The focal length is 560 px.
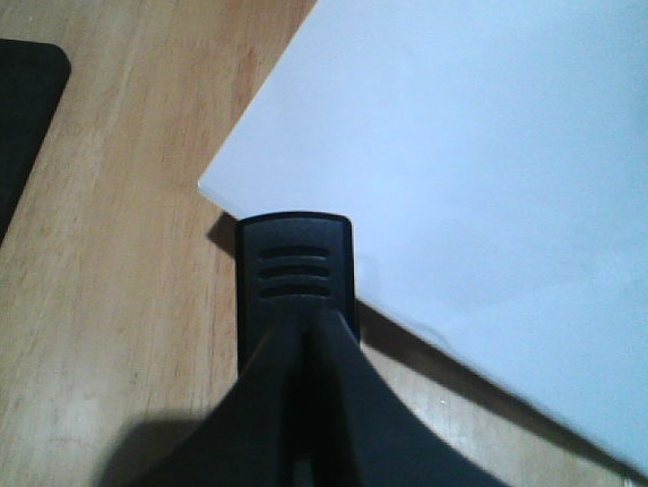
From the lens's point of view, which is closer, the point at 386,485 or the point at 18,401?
the point at 386,485

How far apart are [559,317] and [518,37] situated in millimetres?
116

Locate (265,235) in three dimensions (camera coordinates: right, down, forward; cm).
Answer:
(-1.4, -0.2, 13.6)

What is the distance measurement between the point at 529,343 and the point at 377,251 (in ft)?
0.219

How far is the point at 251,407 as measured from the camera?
3.20 inches

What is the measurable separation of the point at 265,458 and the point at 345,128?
6.79 inches

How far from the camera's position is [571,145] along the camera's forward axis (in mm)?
222

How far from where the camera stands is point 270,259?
134mm

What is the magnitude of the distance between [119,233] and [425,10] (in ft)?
0.550

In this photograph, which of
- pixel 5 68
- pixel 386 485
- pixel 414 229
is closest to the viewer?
pixel 386 485

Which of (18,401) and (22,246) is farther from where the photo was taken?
(22,246)

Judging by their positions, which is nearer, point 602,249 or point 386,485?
point 386,485

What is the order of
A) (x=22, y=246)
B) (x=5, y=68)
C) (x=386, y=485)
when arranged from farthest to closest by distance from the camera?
1. (x=5, y=68)
2. (x=22, y=246)
3. (x=386, y=485)

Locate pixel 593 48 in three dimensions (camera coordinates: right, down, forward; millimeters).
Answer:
(112, -81, 234)

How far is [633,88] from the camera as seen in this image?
22.9 centimetres

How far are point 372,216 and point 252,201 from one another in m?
0.050

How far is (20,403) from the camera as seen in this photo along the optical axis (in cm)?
22.4

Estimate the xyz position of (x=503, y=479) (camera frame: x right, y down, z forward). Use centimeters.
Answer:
(6.3, 8.3, 20.6)

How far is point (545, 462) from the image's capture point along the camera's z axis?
0.209 meters

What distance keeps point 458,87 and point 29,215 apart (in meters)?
0.200

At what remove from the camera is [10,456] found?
217mm

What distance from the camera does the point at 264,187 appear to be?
225mm

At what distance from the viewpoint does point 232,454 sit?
0.069 meters
